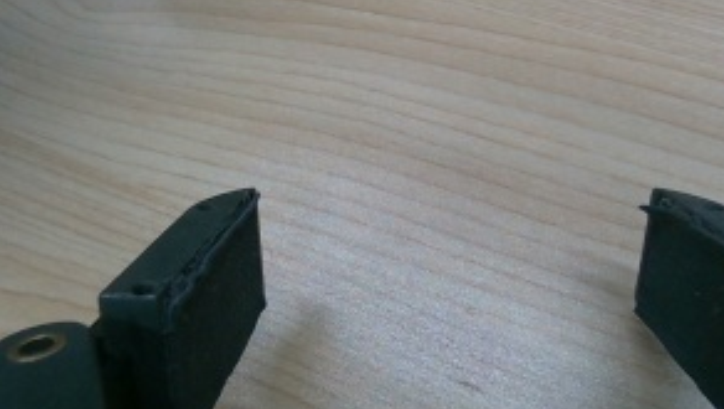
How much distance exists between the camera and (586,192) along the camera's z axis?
118 millimetres

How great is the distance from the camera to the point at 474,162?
12.7 cm

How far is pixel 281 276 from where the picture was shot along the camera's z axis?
0.120 metres

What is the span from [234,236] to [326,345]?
0.039 metres

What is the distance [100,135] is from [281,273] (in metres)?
0.068

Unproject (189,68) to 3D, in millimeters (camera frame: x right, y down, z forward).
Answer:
(-49, -39, 157)

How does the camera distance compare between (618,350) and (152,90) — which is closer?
(618,350)

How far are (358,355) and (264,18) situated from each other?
0.345 feet

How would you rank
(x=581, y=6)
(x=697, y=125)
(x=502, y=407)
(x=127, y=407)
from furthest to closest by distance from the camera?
1. (x=581, y=6)
2. (x=697, y=125)
3. (x=502, y=407)
4. (x=127, y=407)

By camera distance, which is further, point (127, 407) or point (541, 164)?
point (541, 164)

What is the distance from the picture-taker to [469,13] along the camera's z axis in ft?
0.496

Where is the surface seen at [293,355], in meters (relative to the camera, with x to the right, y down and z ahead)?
(-0.013, 0.030, 0.111)

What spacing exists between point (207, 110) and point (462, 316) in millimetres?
87

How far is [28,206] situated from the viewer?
14.0cm

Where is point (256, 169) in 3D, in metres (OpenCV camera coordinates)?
(-0.026, -0.009, 0.135)

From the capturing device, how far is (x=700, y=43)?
0.438ft

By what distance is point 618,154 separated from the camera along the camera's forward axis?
122 millimetres

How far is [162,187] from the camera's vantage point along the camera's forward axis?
13.7cm

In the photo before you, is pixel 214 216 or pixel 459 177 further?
pixel 459 177

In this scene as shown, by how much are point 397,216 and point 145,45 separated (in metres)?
0.098

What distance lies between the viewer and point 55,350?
64 mm

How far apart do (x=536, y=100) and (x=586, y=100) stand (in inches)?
0.48

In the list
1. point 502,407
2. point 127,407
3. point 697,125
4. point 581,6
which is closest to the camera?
point 127,407
